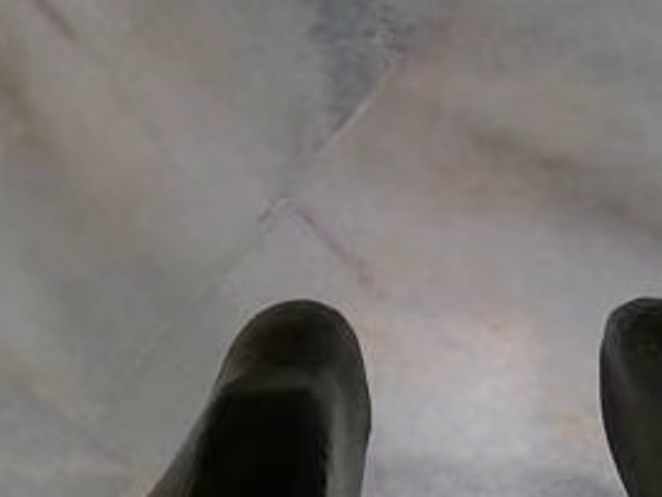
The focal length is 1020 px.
Input: depth from camera for the spot at pixel (13, 8)
I need it in cm.
Output: 68.6
Input: Find the depth of the spot at pixel (447, 370). I need it in cm.
Output: 64.0
Input: The spot at pixel (156, 222) — depth, in cm?
Output: 65.8
Input: Give the depth of the spot at pixel (577, 13) relative to the camera. I need it in cm.
Output: 67.9
Input: In this picture, how far from the camera is the spot at pixel (8, 377), in cm?
Output: 64.0
Input: Is the spot at pixel (407, 407) less than 40 centimetres out from the lens?
Output: nope
